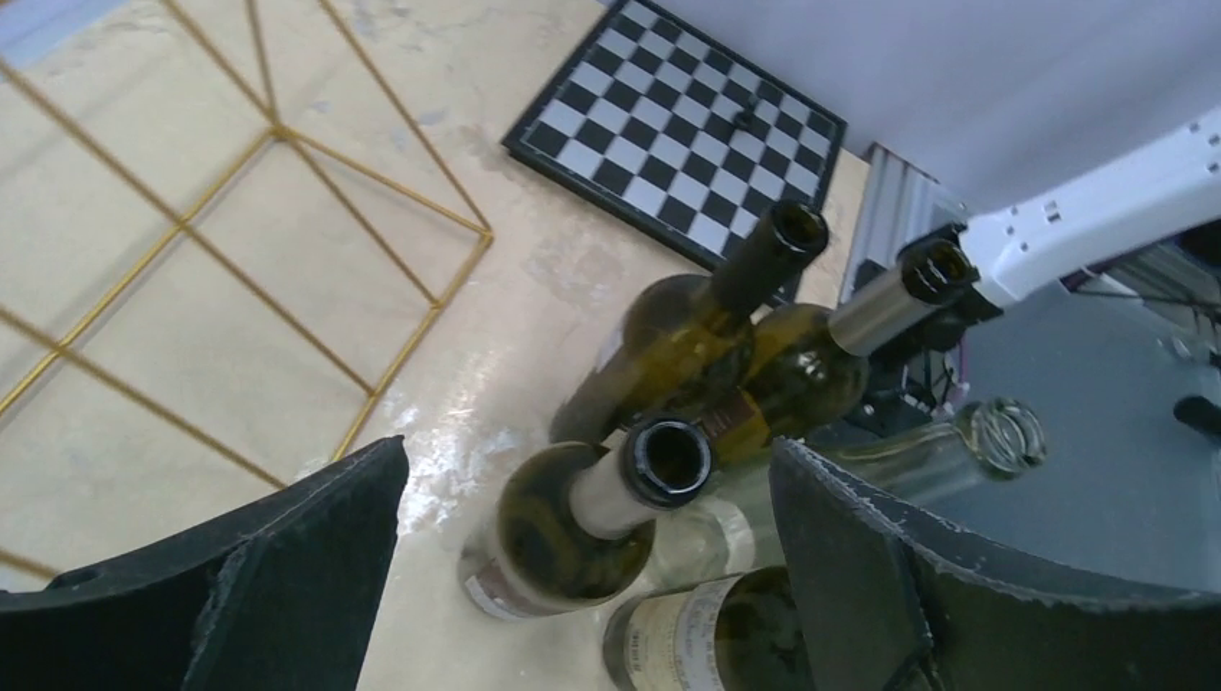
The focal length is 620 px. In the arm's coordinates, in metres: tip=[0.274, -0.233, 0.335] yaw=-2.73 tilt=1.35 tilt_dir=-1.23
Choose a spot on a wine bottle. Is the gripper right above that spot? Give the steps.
Wine bottle: at (676, 349)
Where the gripper would land: (507, 554)
Error right in the image ≈ 0.074 m
Error up in the image ≈ 0.101 m
Image right, in the arm's axes = (cos(yaw), sin(yaw)) = (cos(-2.73), sin(-2.73)) = (-0.916, -0.400)
Image up, in the arm's axes = (-sin(yaw), cos(yaw)) = (0.400, -0.916)
Move = error right * image right + error up * image up = 0.074 * (-0.916, -0.400) + 0.101 * (0.400, -0.916) = (-0.027, -0.122) m
Goal = tip + move = (0.274, -0.233) + (-0.027, -0.122) = (0.247, -0.355) m
Length of the move = sqrt((-0.027)^2 + (-0.122)^2) = 0.125 m
Lined up (within 0.02 m)? 0.125 >= 0.02, so no
